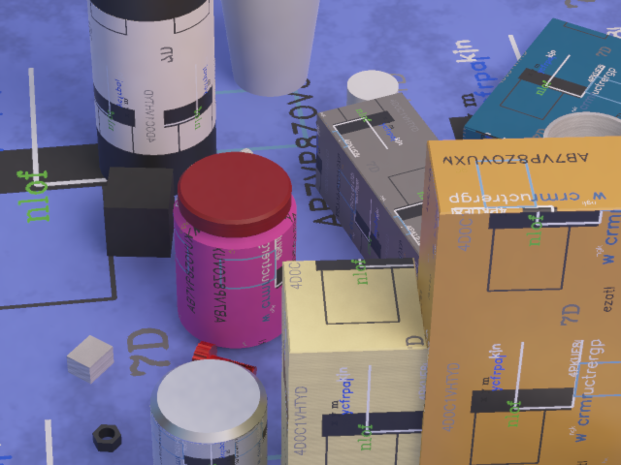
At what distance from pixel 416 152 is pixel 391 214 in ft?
0.231

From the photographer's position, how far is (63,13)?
1579 millimetres

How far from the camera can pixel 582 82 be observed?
4.862 feet

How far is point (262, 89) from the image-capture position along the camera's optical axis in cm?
149.0

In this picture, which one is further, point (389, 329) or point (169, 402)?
point (169, 402)

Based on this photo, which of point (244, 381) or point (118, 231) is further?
point (118, 231)

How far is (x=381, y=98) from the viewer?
1.378 meters

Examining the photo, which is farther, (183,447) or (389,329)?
(183,447)

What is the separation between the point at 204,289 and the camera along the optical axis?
1.243 meters

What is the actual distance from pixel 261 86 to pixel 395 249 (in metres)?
0.256

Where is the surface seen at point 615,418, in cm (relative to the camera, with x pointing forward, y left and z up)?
(100.5, -16.1, -9.8)

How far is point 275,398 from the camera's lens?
4.082 feet

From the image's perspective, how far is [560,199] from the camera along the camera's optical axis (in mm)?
915

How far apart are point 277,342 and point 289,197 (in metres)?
0.113

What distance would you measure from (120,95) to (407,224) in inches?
9.03

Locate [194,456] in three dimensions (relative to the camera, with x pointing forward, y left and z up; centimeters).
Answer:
(106.0, 6.4, -12.5)

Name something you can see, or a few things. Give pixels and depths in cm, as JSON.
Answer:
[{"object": "nut", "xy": [104, 433], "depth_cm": 121.3}]

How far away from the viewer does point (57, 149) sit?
1440mm
